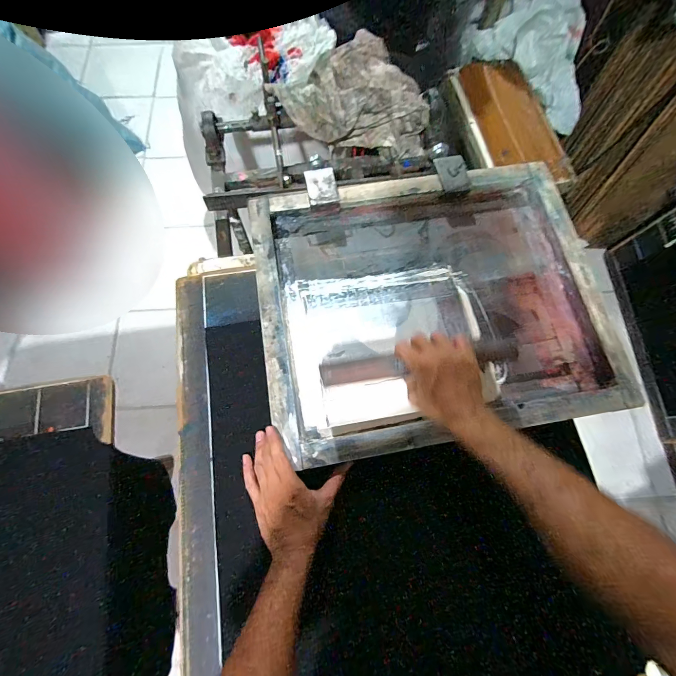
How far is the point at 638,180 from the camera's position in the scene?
117.8 cm

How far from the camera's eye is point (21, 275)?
1350 mm

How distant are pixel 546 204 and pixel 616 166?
95.6cm

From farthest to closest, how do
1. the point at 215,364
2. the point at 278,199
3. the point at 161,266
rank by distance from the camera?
1. the point at 161,266
2. the point at 278,199
3. the point at 215,364

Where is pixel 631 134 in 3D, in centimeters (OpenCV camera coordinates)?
(98.4, -68.1, 111.0)

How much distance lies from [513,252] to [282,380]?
0.482m

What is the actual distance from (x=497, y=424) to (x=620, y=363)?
31.5 cm

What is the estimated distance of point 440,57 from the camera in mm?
1046

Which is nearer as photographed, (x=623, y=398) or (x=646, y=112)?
(x=623, y=398)

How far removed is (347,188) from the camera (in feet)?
1.990

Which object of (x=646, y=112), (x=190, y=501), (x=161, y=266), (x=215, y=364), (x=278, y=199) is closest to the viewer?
(x=190, y=501)

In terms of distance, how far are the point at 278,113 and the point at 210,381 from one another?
1.847 feet

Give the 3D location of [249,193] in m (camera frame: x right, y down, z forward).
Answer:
(-0.161, -0.262, 0.602)

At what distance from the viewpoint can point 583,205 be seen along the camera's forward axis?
4.608ft

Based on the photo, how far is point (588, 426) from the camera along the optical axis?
52.11 inches

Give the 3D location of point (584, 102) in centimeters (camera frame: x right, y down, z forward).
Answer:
(87.9, -84.3, 118.4)

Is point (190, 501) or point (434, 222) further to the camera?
point (434, 222)

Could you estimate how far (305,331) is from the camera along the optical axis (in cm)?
55.9

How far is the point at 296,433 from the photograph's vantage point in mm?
480

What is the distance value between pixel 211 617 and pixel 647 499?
1539mm

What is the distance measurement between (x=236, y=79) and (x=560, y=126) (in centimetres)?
115.6

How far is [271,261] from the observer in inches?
22.11

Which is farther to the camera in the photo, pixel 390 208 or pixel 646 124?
pixel 646 124
